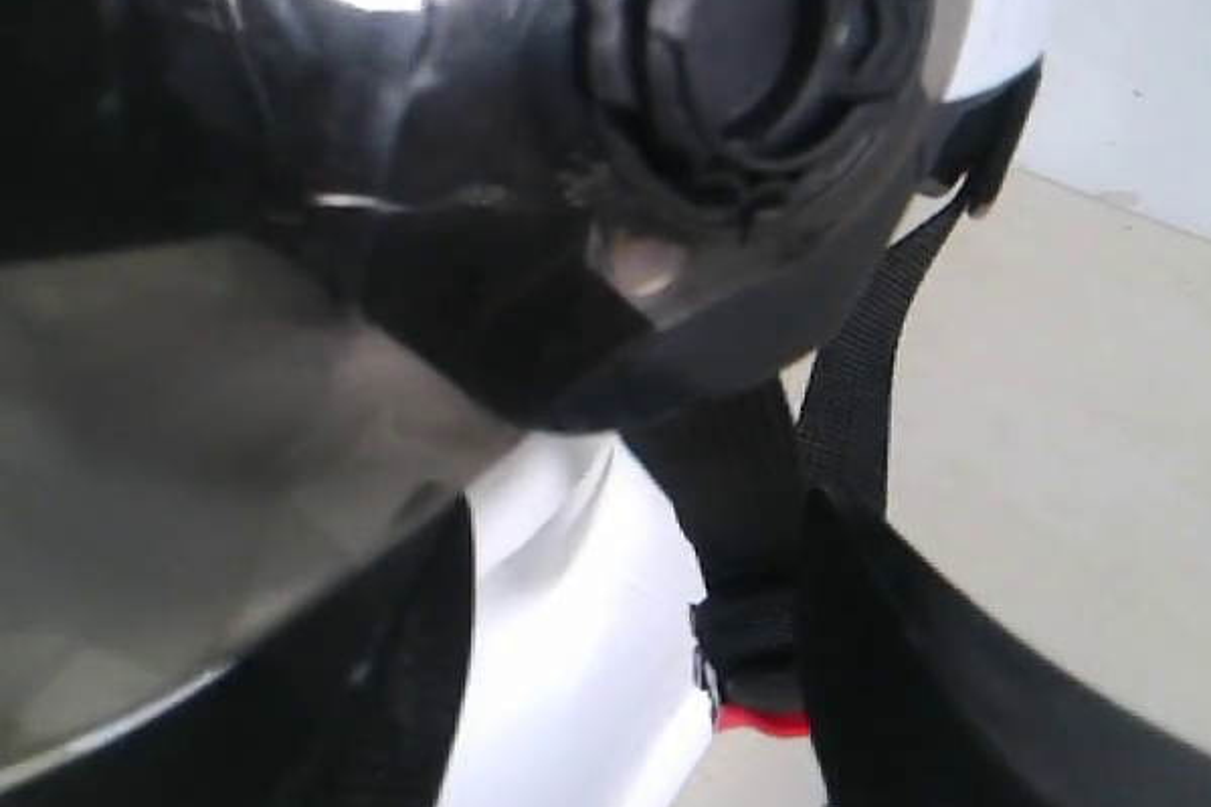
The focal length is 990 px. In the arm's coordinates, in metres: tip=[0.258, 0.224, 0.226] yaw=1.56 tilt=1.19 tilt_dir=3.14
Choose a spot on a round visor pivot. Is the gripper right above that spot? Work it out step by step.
Round visor pivot: pixel (761, 19)
Going straight down, the gripper lands at: (639, 551)
Gap right in the picture ≈ 0.009 m
Gap up in the picture ≈ 0.004 m
Picture right, in the arm's axes = (cos(yaw), sin(yaw)) = (cos(1.56), sin(1.56)) = (0.011, 1.000)
Picture up, in the arm's axes = (-sin(yaw), cos(yaw)) = (-1.000, 0.011)
Move = gap right · picture right + gap up · picture up = 0.009 · (0.011, 1.000) + 0.004 · (-1.000, 0.011) = (-0.004, 0.009) m
Target = tip + move = (0.258, 0.224) + (-0.004, 0.009) = (0.254, 0.233) m
Length of the move = √((-0.004)² + 0.009²) = 0.010 m
Lined up (within 0.02 m)? 0.010 < 0.02, so yes
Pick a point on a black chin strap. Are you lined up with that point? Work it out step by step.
Black chin strap: pixel (738, 494)
Going straight down, the gripper lands at: (639, 551)
Gap right in the picture ≈ 0.015 m
Gap up in the picture ≈ 0.019 m
Picture right, in the arm's axes = (cos(yaw), sin(yaw)) = (cos(1.56), sin(1.56)) = (0.011, 1.000)
Picture up, in the arm's axes = (-sin(yaw), cos(yaw)) = (-1.000, 0.011)
Move = gap right · picture right + gap up · picture up = 0.015 · (0.011, 1.000) + 0.019 · (-1.000, 0.011) = (-0.019, 0.015) m
Target = tip + move = (0.258, 0.224) + (-0.019, 0.015) = (0.239, 0.239) m
Length of the move = √((-0.019)² + 0.015²) = 0.024 m
Lined up (within 0.02 m)? 0.024 ≥ 0.02, so no
